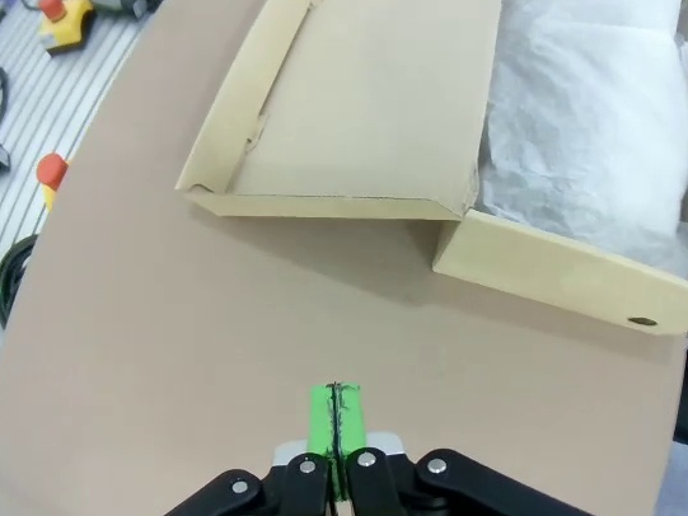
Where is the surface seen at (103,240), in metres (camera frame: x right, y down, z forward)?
(-0.211, -0.015, 0.368)

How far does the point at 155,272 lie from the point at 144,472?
0.16m

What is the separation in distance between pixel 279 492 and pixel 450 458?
1.56 inches

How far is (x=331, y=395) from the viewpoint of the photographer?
12.5cm

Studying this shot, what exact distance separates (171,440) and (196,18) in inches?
16.51

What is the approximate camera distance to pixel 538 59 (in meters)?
0.31

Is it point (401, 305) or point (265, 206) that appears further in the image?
point (401, 305)

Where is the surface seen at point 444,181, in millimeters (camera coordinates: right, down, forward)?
(54, -42, 243)

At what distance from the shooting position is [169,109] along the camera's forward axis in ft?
1.32

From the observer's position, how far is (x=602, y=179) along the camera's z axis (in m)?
0.28

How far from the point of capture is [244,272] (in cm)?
35.5

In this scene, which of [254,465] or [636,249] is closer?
[636,249]

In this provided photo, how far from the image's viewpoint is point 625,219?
0.28 metres

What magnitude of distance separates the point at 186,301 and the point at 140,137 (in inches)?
6.64

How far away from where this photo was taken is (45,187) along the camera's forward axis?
44.3cm

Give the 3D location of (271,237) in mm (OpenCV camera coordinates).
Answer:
(-57, -17, 362)

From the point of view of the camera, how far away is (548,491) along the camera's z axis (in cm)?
29.7

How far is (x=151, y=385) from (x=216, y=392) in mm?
55

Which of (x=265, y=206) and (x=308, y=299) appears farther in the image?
(x=308, y=299)

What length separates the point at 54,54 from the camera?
60.6 cm

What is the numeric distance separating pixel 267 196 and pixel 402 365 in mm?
156
